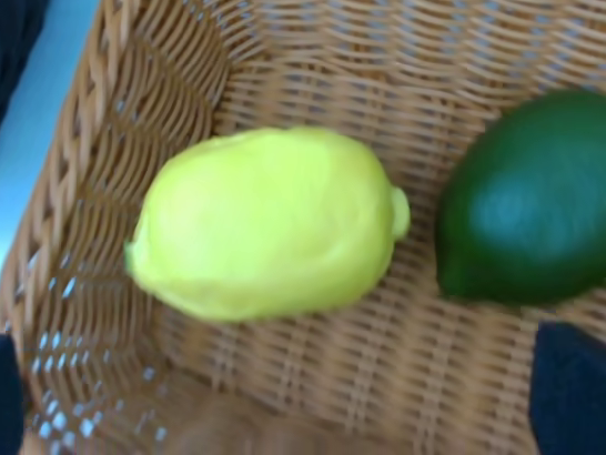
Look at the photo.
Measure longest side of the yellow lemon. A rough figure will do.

8 centimeters

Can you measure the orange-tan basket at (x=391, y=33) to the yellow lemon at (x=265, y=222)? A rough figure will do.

10 centimeters

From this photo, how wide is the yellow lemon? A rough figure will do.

5 centimeters

